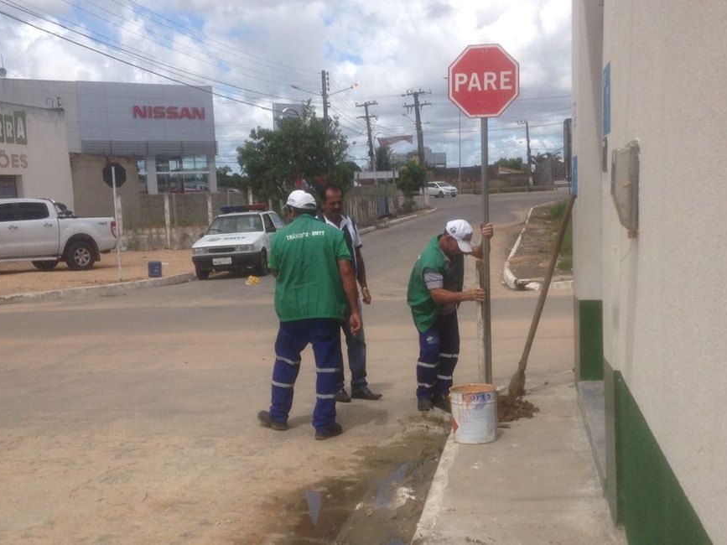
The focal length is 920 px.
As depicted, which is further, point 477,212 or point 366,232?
point 477,212

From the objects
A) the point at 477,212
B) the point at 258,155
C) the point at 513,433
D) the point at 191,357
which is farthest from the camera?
the point at 477,212

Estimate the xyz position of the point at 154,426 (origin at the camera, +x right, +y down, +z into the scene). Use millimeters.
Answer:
(-1643, 1211, 7243)

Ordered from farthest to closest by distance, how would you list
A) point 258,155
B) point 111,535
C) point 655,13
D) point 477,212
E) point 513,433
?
1. point 477,212
2. point 258,155
3. point 513,433
4. point 111,535
5. point 655,13

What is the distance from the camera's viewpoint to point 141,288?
1922cm

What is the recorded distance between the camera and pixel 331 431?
22.4ft

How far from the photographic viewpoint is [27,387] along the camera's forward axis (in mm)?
8844

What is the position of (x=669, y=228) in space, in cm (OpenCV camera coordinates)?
(98, -14, 293)

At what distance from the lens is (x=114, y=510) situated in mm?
5346

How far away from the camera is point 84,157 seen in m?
36.7

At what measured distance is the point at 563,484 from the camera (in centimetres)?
535

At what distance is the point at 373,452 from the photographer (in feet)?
21.3

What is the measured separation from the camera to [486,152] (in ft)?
21.5

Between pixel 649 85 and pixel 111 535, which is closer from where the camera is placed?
pixel 649 85

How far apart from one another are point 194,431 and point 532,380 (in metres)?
3.08

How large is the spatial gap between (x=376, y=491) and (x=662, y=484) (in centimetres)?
291

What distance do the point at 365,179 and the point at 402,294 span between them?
62269 millimetres

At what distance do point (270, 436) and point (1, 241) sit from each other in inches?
644

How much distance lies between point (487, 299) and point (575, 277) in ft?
2.85

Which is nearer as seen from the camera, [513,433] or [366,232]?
[513,433]

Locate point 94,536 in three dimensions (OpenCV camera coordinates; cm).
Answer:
(-145, 142, 494)

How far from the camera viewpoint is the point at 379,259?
2553 centimetres

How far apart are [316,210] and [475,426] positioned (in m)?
2.24
